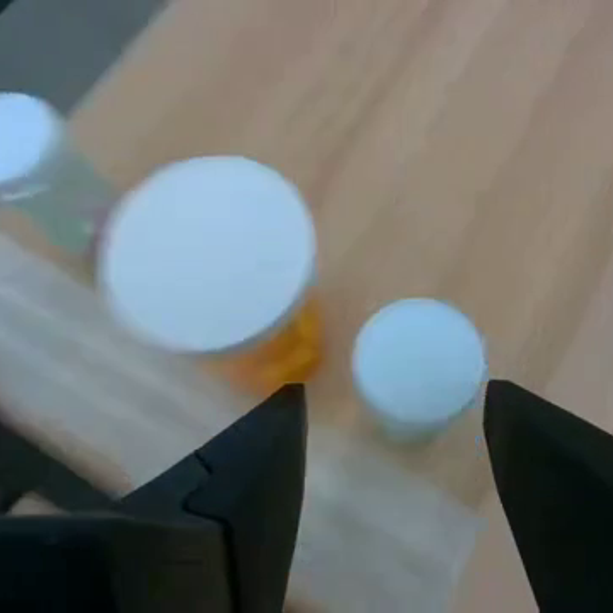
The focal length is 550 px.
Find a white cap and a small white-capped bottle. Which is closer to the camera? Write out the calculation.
White cap: pixel (208, 249), depth ≈ 11.1 cm
Small white-capped bottle: pixel (7, 152), depth ≈ 13.2 cm
Comparison: 11.1 < 13.2
Closer to the camera: white cap
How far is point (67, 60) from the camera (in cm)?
143.1
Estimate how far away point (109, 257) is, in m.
0.113
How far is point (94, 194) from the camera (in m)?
0.165
